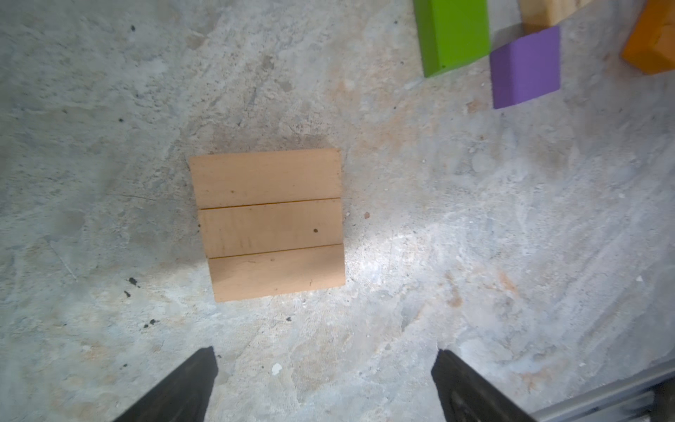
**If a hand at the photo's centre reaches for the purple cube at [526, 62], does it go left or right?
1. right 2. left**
1

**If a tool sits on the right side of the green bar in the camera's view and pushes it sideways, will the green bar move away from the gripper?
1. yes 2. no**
2

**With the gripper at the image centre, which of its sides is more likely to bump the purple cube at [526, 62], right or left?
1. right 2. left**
1

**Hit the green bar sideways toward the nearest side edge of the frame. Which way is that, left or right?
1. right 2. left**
1

